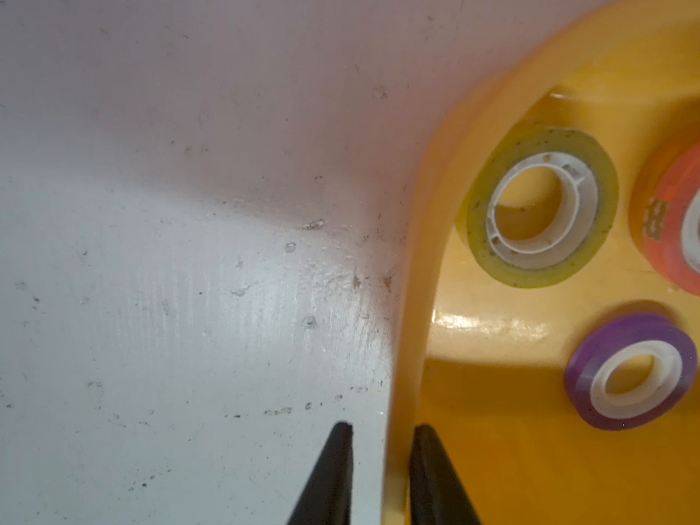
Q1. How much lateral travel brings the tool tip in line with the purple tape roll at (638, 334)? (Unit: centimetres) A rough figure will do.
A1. 11 cm right

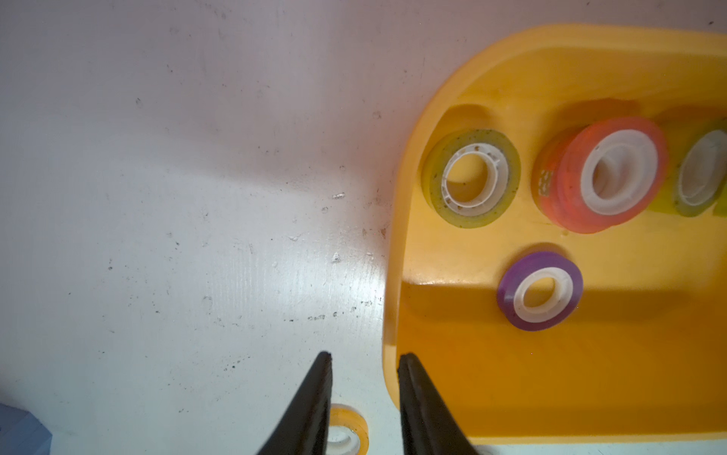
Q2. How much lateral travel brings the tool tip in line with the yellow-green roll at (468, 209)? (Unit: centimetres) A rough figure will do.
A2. 6 cm right

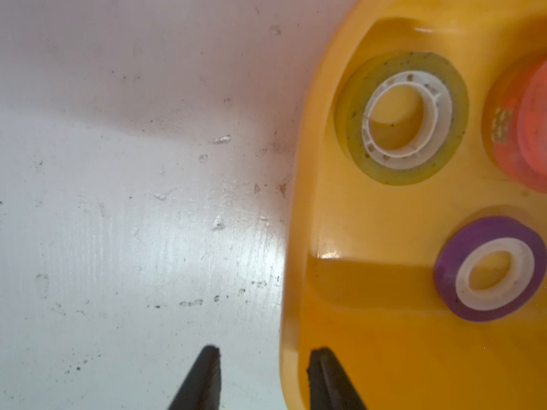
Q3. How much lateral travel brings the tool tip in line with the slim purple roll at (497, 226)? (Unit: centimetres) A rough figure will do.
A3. 11 cm right

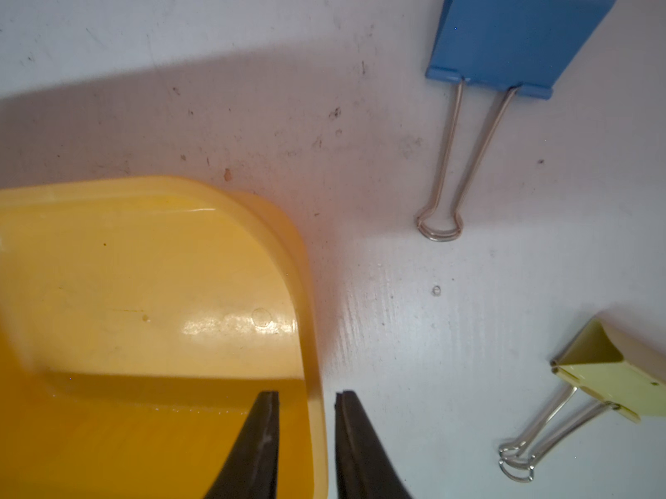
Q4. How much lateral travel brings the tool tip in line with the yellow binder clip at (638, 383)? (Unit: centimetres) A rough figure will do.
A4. 15 cm right

